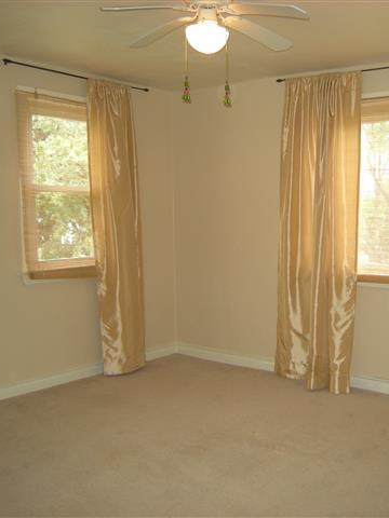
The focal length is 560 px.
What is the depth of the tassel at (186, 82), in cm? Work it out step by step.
Endpoints: (184, 39), (188, 103)
Real size ≈ 27.7 cm
Size in the image = √((188 - 184)² + (103 - 39)²) = 64 px
Distance from the camera = focal length × real size / size in the image = 560 × 27.7 / 64 = 242.4 cm
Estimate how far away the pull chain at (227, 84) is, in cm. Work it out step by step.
Endpoints: (228, 41), (228, 108)
Real size ≈ 29.0 cm
Size in the image = 108 - 41 = 67 px
Distance from the camera = focal length × real size / size in the image = 560 × 29.0 / 67 = 242.4 cm
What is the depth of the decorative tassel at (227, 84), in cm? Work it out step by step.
Endpoints: (228, 42), (228, 107)
Real size ≈ 28.3 cm
Size in the image = 107 - 42 = 65 px
Distance from the camera = focal length × real size / size in the image = 560 × 28.3 / 65 = 243.8 cm
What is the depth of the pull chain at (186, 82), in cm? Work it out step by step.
Endpoints: (184, 39), (188, 103)
Real size ≈ 28.1 cm
Size in the image = √((188 - 184)² + (103 - 39)²) = 64 px
Distance from the camera = focal length × real size / size in the image = 560 × 28.1 / 64 = 245.9 cm
